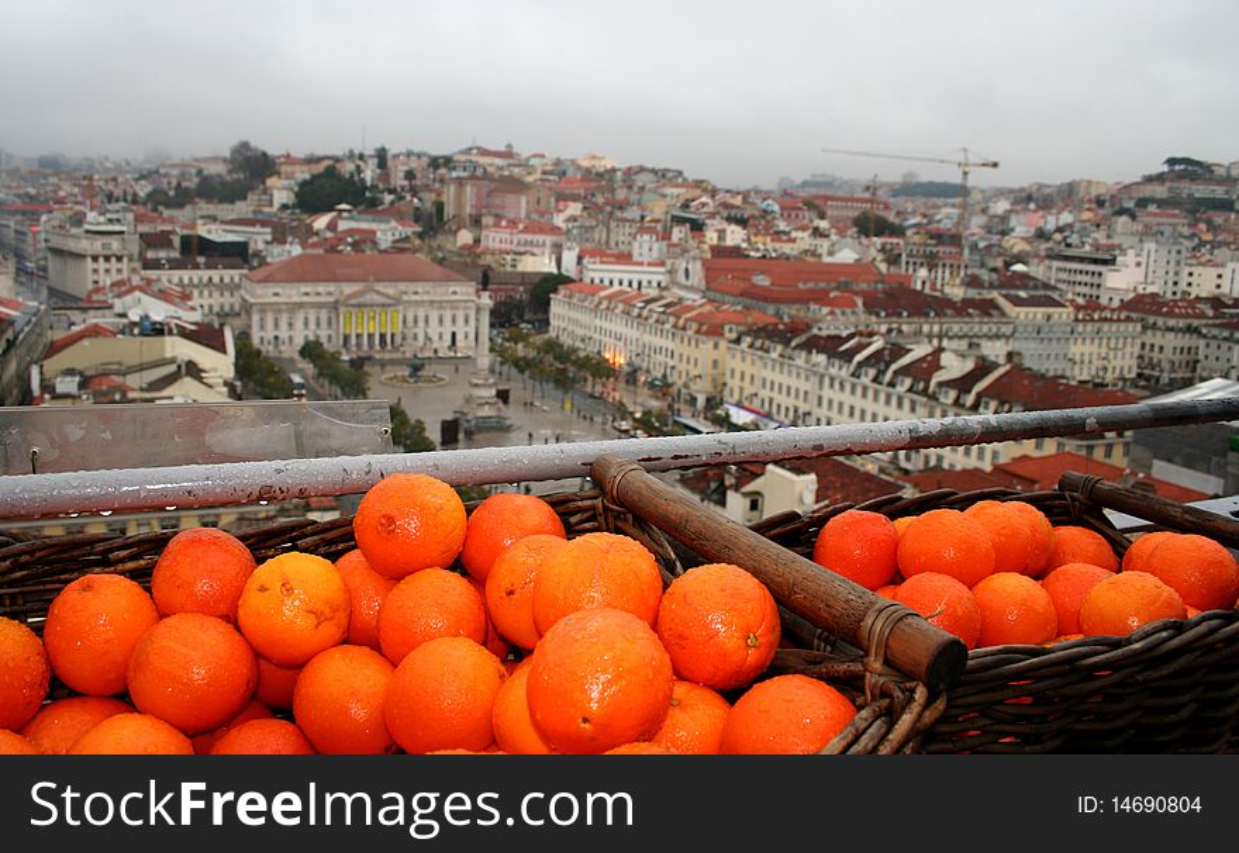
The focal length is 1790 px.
- the orange at 599,681 real width: 8.4 cm
- camera depth of the wooden basket handle at 790,577: 99.6 cm
